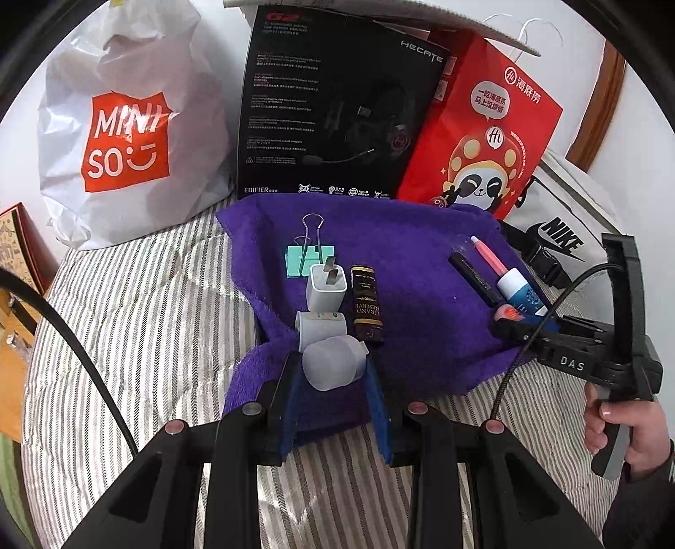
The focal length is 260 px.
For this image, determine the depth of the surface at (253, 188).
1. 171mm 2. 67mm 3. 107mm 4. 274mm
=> 4. 274mm
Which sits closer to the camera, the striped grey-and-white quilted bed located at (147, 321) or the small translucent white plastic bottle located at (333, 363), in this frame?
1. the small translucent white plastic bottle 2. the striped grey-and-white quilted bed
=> 1. the small translucent white plastic bottle
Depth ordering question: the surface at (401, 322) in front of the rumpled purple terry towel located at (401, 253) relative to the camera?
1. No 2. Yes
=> 2. Yes
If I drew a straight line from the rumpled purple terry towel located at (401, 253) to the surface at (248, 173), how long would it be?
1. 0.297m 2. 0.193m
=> 2. 0.193m
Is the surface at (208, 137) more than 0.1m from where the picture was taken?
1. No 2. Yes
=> 2. Yes
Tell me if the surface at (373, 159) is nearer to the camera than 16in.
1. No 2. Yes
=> 2. Yes
